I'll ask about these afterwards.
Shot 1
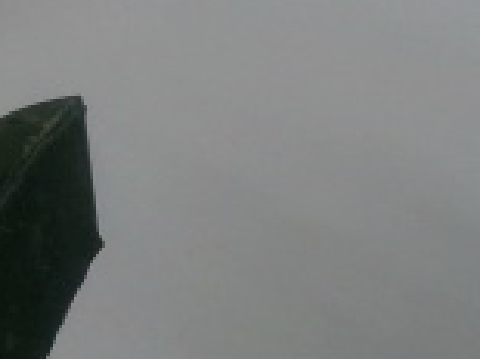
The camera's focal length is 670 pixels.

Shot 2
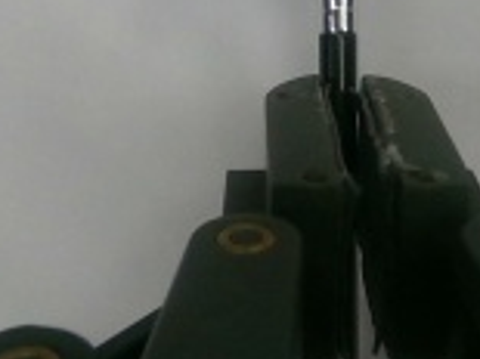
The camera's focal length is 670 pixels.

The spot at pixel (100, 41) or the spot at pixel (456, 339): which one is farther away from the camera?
the spot at pixel (100, 41)

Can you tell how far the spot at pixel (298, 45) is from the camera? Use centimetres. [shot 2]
approx. 11.8 cm

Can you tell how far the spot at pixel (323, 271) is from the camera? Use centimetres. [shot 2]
approx. 7.7 cm

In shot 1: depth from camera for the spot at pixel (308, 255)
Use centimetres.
approx. 23.0 cm

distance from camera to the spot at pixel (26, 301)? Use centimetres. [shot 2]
approx. 12.4 cm

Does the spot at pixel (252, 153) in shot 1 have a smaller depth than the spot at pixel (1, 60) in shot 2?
no

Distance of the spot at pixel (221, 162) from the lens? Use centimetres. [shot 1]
approx. 25.5 cm

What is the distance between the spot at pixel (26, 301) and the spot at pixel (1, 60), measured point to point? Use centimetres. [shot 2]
approx. 4.4 cm

